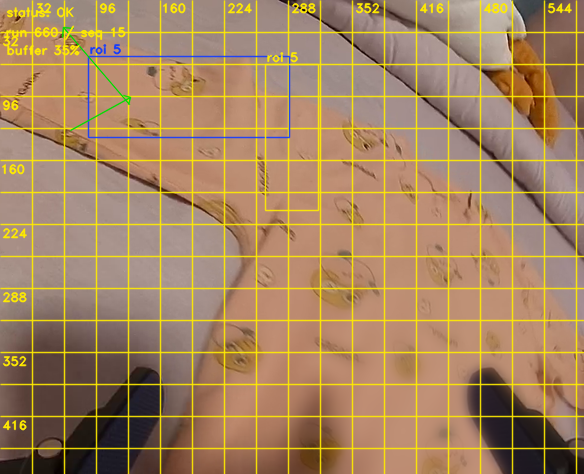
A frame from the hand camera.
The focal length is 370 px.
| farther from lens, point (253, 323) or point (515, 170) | point (515, 170) |
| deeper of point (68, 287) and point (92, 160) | point (92, 160) |
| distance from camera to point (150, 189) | 0.194 meters |
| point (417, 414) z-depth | 0.196 meters |
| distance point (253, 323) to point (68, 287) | 0.094 meters |
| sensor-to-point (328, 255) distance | 0.230 meters |
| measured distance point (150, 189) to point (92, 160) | 0.041 meters |
